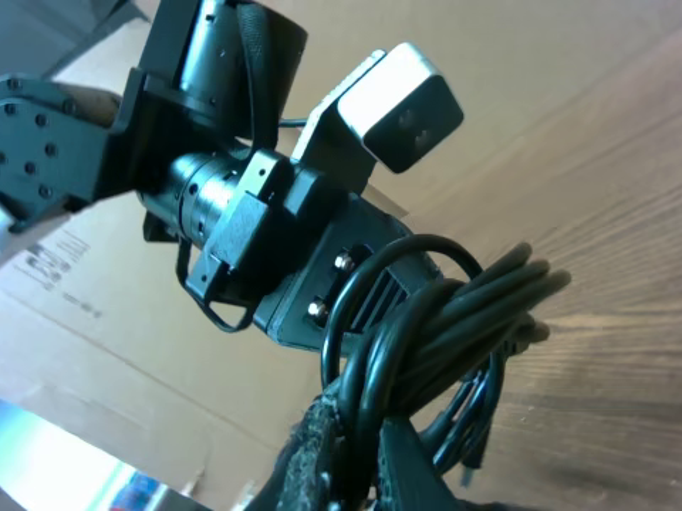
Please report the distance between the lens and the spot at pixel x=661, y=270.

31.5 centimeters.

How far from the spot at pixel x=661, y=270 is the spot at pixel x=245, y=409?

81.3 centimeters.

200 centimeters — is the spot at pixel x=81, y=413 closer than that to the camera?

Yes.

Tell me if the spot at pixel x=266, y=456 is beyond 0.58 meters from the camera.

Yes.

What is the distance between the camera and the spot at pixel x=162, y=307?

97.3 centimeters.

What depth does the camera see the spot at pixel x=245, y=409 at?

94.2 centimeters.

